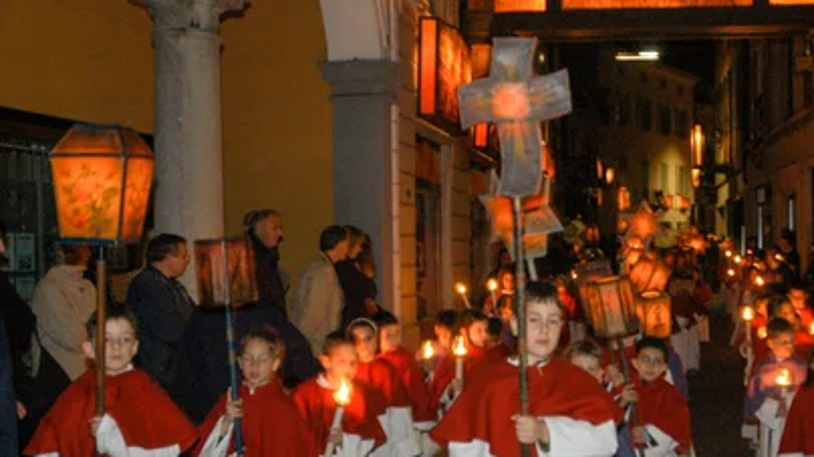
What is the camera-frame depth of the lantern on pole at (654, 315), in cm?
898.4
